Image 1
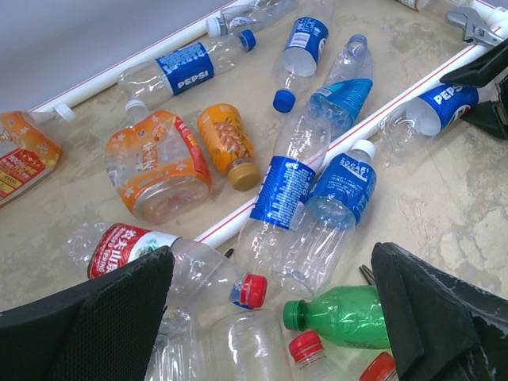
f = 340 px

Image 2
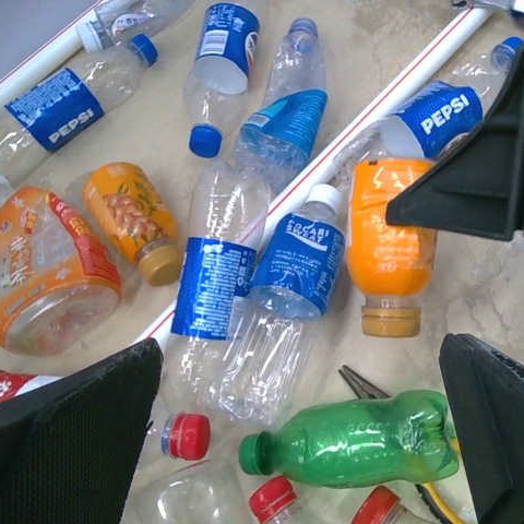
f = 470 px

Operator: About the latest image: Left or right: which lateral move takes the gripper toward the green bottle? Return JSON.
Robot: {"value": "right"}
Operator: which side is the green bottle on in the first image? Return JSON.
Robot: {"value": "right"}
